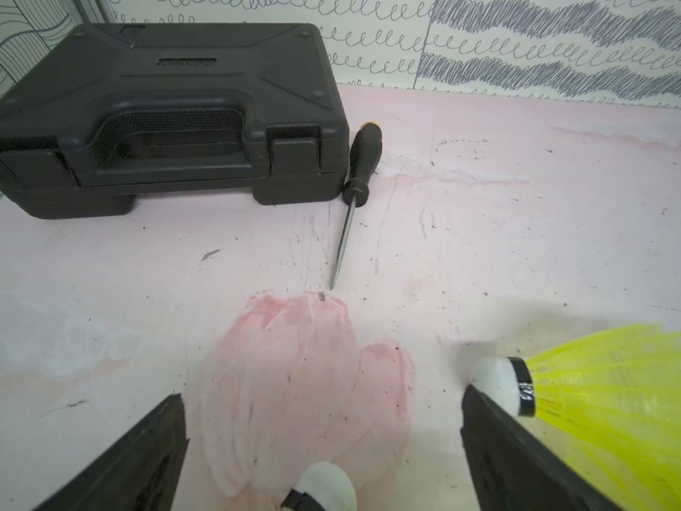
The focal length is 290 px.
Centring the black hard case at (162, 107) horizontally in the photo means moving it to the right.
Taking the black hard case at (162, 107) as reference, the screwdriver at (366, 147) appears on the right side in the photo.
